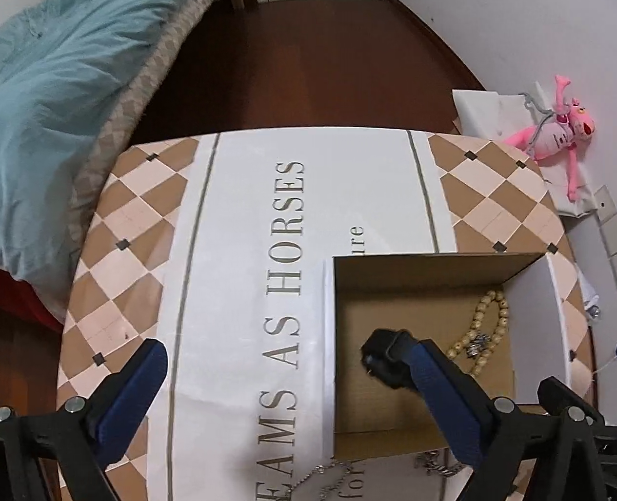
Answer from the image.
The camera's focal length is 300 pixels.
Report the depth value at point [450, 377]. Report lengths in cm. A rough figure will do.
8
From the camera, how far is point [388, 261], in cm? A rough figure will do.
19
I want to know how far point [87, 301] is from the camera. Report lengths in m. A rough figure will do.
0.24
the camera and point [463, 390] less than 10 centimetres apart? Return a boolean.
true
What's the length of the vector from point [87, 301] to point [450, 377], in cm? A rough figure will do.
31
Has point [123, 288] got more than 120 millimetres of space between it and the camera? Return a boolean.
true
